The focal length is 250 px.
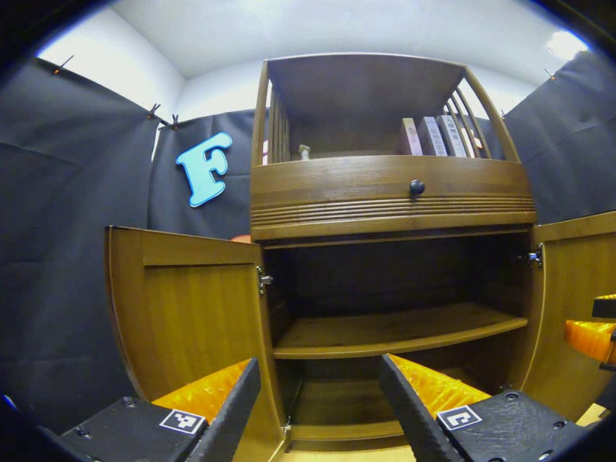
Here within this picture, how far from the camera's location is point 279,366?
1.331 ft

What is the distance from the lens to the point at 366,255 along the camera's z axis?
2.215 feet

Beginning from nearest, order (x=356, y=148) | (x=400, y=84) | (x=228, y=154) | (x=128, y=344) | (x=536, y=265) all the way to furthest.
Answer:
(x=128, y=344), (x=536, y=265), (x=400, y=84), (x=356, y=148), (x=228, y=154)

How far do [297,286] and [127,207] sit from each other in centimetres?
67.9

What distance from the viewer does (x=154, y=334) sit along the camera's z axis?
0.491ft

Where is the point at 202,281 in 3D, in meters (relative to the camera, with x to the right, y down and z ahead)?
(-0.108, 0.056, 0.230)

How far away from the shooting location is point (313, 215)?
1.230 feet

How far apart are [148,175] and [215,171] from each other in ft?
0.932

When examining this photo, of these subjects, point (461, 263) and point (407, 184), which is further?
point (461, 263)

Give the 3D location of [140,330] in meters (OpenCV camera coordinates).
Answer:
(-0.125, 0.079, 0.137)

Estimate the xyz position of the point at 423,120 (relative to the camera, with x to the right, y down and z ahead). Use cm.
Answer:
(34.6, -39.7, 62.9)

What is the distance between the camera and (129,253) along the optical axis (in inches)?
5.61

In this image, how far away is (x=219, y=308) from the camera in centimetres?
25.2

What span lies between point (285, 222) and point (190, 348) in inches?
9.65

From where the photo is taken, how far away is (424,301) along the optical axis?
0.647 metres

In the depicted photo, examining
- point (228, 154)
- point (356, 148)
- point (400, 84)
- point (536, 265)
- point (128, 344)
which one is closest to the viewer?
point (128, 344)

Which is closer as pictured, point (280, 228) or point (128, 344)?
point (128, 344)

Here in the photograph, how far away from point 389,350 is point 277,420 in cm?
25.6

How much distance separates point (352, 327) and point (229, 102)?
5.280 feet

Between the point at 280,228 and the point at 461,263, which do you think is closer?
the point at 280,228

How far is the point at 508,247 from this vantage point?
42.1 centimetres

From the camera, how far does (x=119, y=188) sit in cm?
68.0

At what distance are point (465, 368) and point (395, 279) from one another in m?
0.437
